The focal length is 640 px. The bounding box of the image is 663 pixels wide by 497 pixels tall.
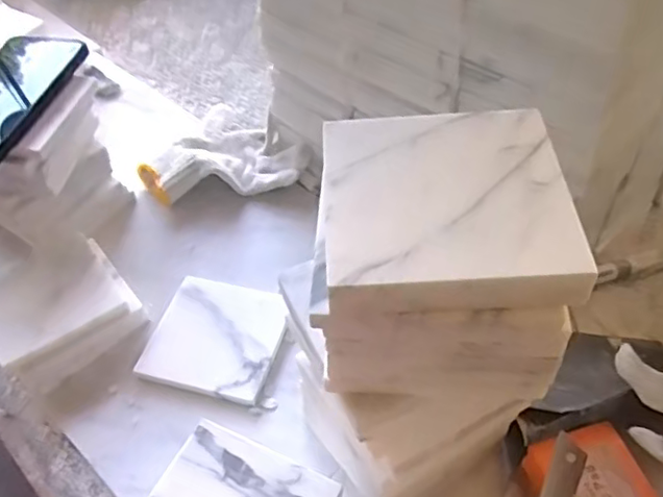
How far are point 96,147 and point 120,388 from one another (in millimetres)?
235

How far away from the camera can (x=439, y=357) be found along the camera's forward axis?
27.4 cm

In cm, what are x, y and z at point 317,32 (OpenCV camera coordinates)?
(-1.1, -16.2, 49.5)

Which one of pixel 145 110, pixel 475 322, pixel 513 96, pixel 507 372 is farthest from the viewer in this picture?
pixel 145 110

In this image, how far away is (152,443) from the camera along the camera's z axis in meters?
0.463

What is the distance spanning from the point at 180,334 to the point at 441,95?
27.3cm

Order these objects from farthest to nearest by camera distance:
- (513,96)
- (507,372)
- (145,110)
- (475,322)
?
1. (145,110)
2. (513,96)
3. (507,372)
4. (475,322)

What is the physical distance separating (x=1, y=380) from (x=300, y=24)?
0.371 metres

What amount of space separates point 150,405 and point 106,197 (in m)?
0.220

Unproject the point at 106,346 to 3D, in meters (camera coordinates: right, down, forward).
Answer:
(-0.181, 0.079, 0.506)

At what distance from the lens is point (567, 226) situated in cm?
25.0

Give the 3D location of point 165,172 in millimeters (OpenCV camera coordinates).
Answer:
(-161, -72, 623)

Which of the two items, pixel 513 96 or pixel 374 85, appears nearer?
pixel 513 96

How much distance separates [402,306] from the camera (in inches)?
9.77

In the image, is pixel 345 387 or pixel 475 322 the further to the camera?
pixel 345 387

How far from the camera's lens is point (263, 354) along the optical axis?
493mm

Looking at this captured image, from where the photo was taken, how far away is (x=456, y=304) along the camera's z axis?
0.809ft

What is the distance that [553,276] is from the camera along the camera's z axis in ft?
0.776

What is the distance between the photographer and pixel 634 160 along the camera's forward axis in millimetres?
491

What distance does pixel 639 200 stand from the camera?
22.60 inches

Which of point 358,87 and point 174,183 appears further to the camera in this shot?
point 174,183

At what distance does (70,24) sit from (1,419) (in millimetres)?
617

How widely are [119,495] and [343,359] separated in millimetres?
258
